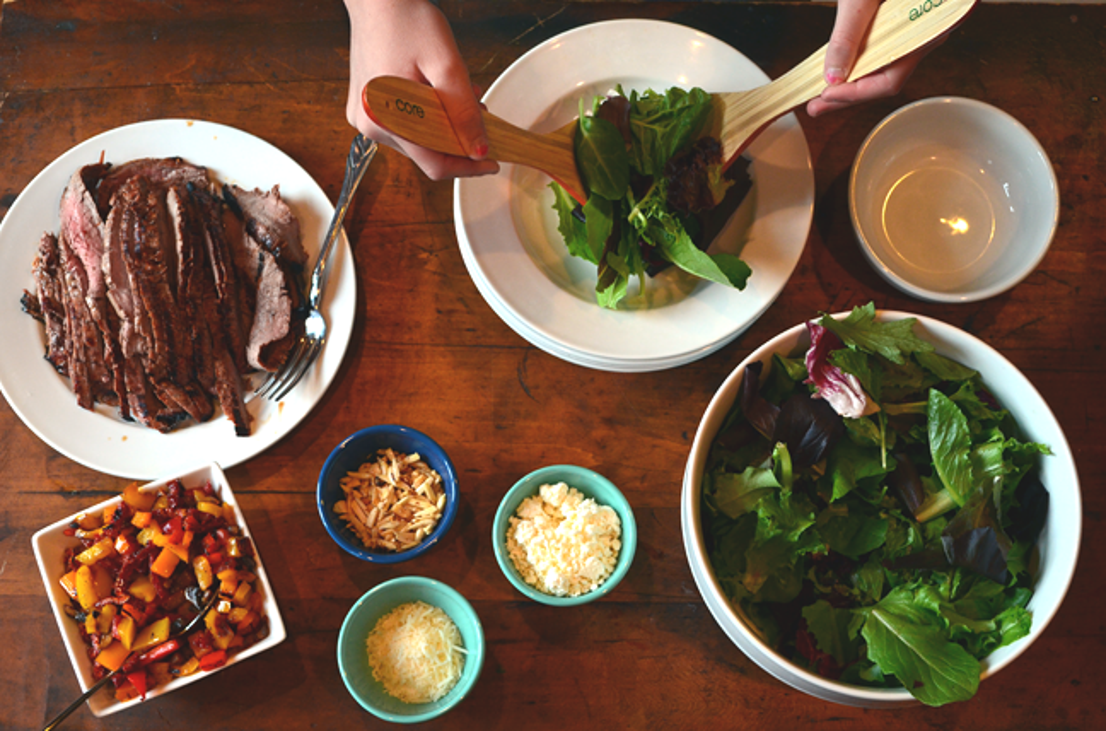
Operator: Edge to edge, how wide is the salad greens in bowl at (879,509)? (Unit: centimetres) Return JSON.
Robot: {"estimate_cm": 25.8}
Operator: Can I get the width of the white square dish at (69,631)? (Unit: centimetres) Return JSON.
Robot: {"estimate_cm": 14.4}
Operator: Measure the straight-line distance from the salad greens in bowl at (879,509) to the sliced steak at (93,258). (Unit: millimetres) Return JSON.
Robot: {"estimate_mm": 613}
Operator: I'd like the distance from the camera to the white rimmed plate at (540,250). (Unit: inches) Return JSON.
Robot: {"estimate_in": 25.4}
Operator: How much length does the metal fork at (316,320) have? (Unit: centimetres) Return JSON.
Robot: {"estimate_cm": 21.2}
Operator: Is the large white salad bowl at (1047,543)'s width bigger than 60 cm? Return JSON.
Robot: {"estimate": false}
